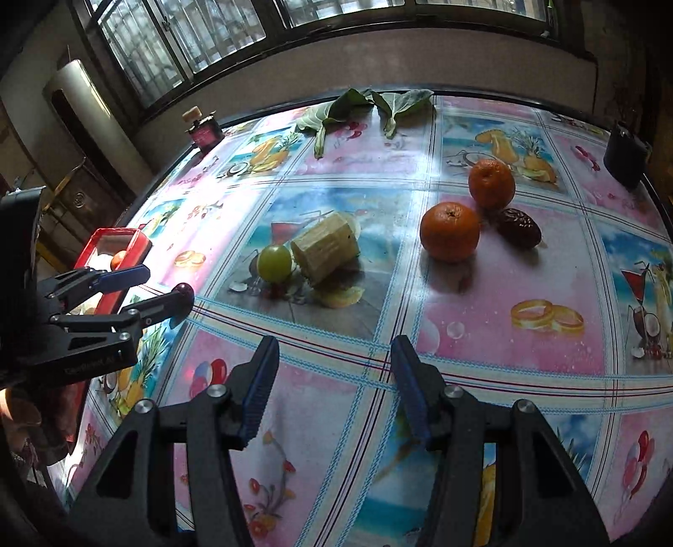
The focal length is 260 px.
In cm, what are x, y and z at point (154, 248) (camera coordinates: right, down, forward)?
(-22.5, -3.5, 26.7)

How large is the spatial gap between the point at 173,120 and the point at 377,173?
1.639m

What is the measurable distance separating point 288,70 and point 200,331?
117.2 centimetres

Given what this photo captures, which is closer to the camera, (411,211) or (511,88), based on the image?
(411,211)

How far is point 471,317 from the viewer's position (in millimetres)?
125

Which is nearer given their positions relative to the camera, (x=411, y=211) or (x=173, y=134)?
(x=411, y=211)

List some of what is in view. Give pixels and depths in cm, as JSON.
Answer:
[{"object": "yellow peel slice", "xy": [341, 297], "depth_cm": 15.5}, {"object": "small dark jar", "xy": [205, 133], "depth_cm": 38.2}, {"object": "red box", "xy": [112, 242], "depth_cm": 30.7}, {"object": "date", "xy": [518, 227], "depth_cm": 12.9}, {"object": "green grape", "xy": [274, 263], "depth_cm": 16.2}]

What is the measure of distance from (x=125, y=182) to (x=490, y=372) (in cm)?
205.3

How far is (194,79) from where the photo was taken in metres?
1.027

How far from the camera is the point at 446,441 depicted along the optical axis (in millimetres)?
58

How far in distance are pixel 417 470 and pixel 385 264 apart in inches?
4.73

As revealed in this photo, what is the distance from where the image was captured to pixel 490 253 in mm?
142

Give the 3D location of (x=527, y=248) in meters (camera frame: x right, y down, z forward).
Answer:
(0.126, -0.019, 0.133)

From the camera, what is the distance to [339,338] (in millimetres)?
141

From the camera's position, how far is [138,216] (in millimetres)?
357

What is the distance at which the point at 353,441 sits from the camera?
0.108 m

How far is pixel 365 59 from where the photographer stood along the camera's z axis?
759 millimetres

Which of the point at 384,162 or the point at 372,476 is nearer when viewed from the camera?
the point at 372,476
